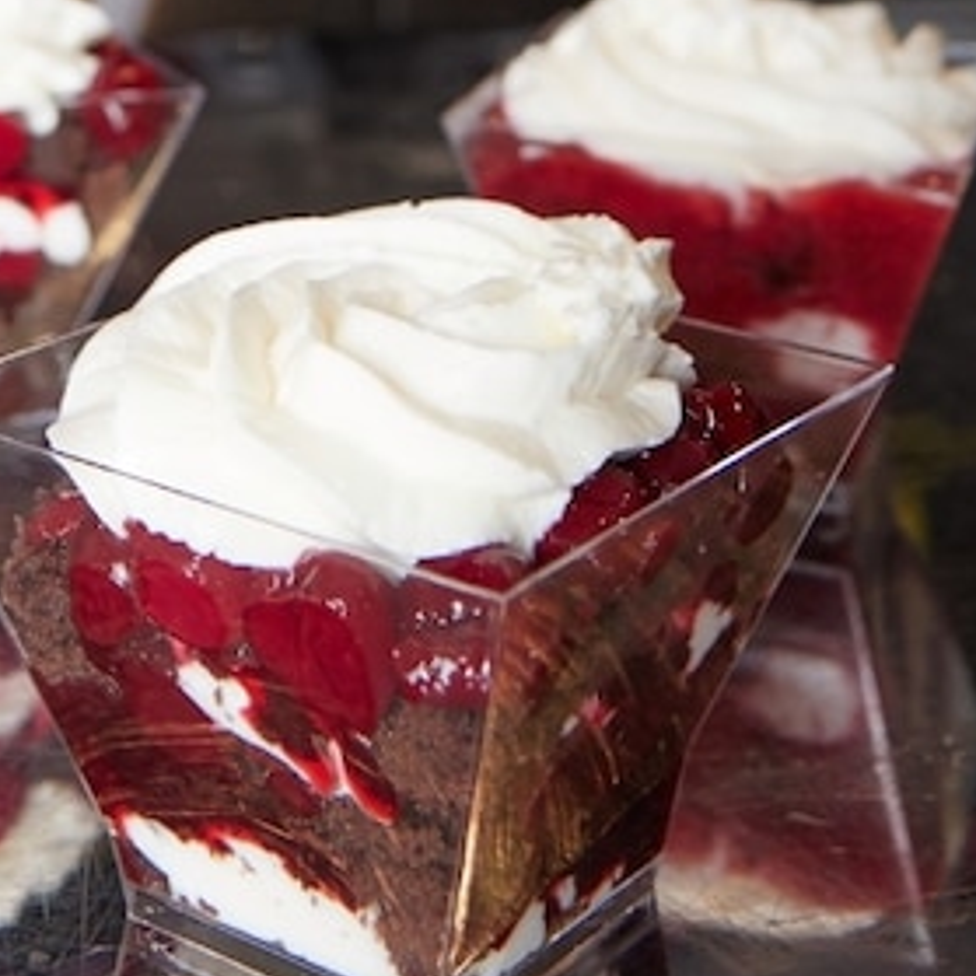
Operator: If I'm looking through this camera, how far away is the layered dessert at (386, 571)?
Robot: roughly 50 centimeters
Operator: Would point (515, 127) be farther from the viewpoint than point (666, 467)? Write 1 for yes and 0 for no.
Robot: 1
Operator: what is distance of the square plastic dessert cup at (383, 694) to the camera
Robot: roughly 51 centimeters
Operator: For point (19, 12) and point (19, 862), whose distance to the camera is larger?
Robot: point (19, 12)
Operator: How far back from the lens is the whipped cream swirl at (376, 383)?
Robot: roughly 53 centimeters
